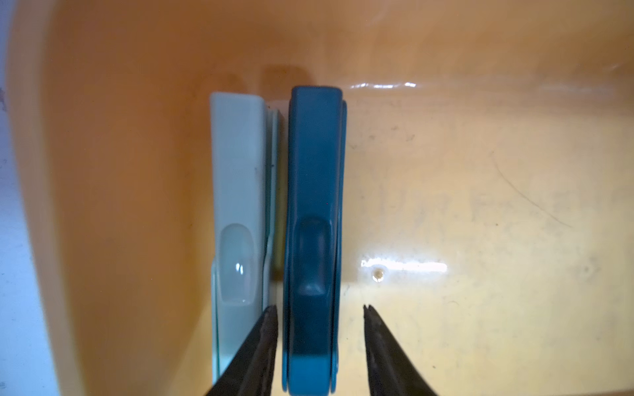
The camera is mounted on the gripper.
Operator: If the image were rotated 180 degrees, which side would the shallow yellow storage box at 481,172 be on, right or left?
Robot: Left.
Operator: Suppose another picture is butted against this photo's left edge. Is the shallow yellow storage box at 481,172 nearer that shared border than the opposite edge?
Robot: No.
